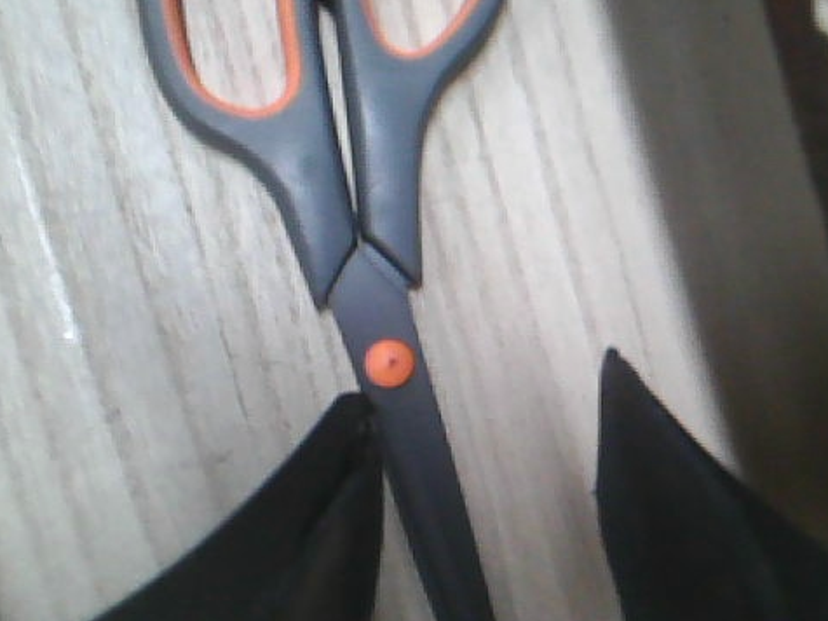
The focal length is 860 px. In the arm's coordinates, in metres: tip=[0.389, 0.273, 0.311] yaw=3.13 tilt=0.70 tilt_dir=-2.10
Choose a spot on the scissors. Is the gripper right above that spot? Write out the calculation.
Scissors: at (358, 255)
Spot straight below the gripper: (398, 445)
Gap right in the image ≈ -0.009 m
Gap up in the image ≈ 0.036 m
Image right, in the arm's axes = (cos(yaw), sin(yaw)) = (cos(3.13), sin(3.13)) = (-1.000, 0.012)
Image up, in the arm's axes = (-sin(yaw), cos(yaw)) = (-0.012, -1.000)
Move = gap right × image right + gap up × image up = -0.009 × (-1.000, 0.012) + 0.036 × (-0.012, -1.000) = (0.009, -0.036) m
New position = tip + move = (0.389, 0.273) + (0.009, -0.036) = (0.398, 0.237) m
Distance to move = √(0.009² + (-0.036)²) = 0.037 m
Lined up (within 0.02 m)? 0.037 ≥ 0.02, so no
